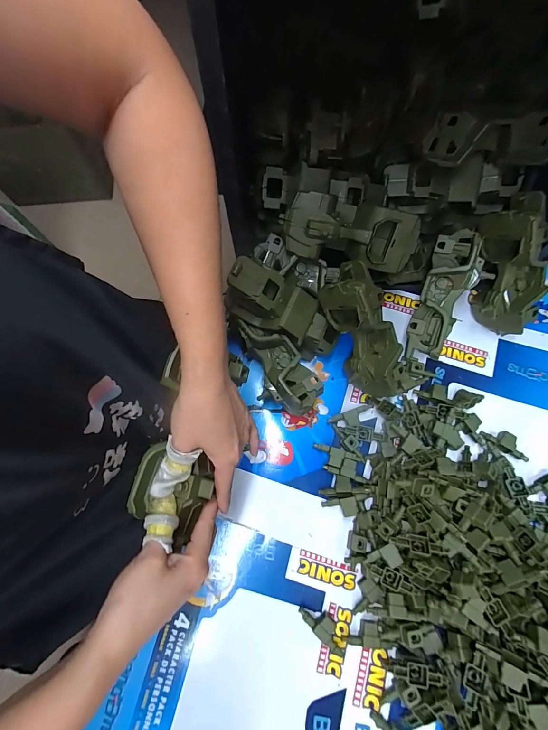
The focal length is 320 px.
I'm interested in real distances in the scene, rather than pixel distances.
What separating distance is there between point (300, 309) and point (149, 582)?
0.338m

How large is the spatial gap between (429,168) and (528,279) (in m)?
0.206

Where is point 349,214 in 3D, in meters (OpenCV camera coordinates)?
(0.104, -0.207, 0.439)

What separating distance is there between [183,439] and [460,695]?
0.426 meters

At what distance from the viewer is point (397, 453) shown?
435 millimetres

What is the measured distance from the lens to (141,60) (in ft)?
0.588

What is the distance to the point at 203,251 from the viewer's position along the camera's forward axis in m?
0.222

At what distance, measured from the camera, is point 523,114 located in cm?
36.5

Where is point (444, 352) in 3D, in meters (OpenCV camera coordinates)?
(0.267, -0.020, 0.501)

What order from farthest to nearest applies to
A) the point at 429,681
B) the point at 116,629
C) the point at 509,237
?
the point at 509,237 > the point at 429,681 > the point at 116,629

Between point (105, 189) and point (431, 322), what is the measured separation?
155.9 cm

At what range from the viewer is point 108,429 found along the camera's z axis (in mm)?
235

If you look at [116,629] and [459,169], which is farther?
[459,169]

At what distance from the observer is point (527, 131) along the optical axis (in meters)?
0.375

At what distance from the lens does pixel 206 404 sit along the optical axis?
9.80 inches

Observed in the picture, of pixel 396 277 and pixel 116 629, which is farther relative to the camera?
pixel 396 277

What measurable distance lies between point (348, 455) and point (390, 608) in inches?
7.05

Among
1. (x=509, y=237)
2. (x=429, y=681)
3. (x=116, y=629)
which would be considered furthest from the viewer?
(x=509, y=237)

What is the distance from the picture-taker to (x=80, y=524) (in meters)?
0.232

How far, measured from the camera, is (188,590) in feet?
0.808

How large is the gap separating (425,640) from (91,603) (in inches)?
15.05

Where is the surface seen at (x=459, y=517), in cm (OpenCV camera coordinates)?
(22.9, 18.8, 39.5)
